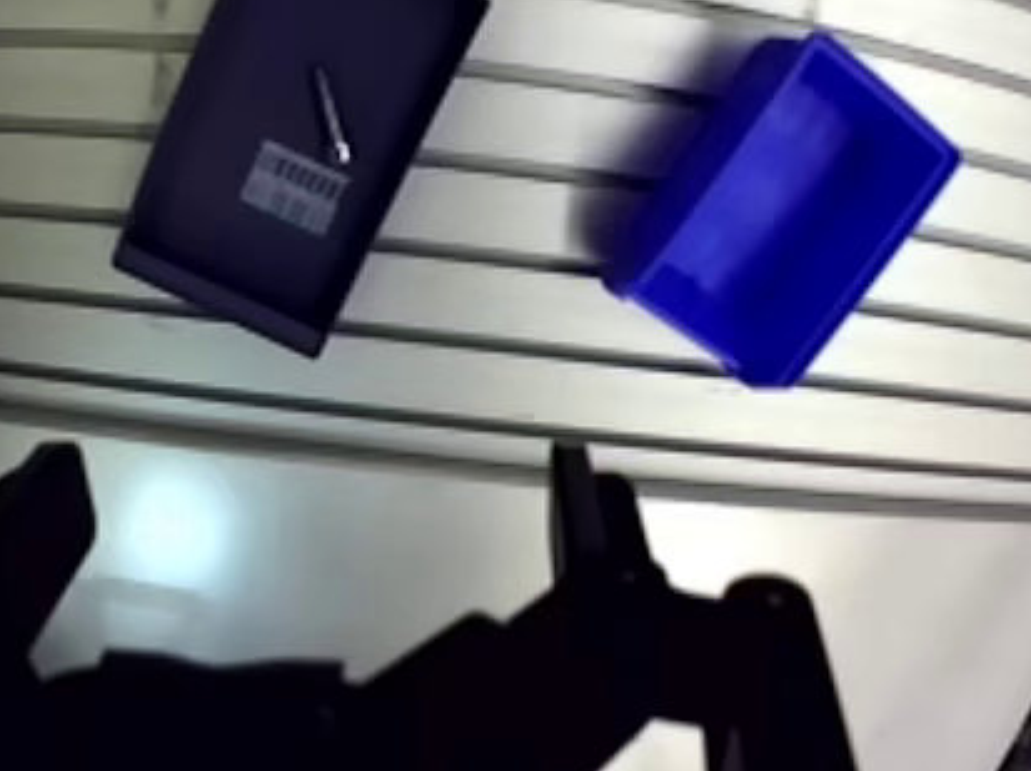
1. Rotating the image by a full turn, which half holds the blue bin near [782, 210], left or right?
Right.
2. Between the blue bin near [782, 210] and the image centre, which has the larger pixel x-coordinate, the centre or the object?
The object.
